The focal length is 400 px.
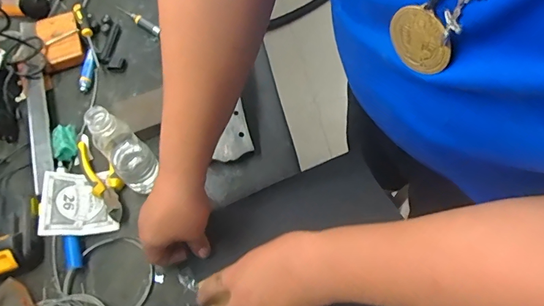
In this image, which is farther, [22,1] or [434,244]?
[22,1]

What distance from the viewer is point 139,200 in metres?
0.587

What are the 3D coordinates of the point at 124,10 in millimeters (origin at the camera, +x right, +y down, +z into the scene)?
(-294, -283, 793)

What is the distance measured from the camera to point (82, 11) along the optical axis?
762 mm

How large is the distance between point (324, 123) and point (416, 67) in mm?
1246

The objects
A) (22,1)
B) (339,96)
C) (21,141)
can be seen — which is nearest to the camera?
(21,141)

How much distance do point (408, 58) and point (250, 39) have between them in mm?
184

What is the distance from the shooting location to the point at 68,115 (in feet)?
2.126

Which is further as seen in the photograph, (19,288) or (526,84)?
(19,288)

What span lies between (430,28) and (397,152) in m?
0.454

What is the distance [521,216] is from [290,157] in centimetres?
37.2

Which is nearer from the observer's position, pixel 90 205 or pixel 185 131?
pixel 185 131

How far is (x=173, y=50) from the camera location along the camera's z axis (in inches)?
14.79

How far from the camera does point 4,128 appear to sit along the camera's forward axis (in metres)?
0.639

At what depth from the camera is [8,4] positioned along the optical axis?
0.798 metres

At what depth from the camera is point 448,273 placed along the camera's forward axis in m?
0.278

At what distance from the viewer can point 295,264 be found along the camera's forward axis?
393mm

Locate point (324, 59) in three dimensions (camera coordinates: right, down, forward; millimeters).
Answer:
(201, -358, 1529)

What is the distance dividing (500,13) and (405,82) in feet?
0.389

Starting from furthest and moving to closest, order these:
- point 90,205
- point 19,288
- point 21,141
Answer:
point 21,141 > point 90,205 > point 19,288

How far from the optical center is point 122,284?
51.9cm

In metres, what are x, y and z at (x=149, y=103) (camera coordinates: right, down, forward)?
(-0.196, -0.079, 0.639)

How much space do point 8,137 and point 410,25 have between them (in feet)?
2.121
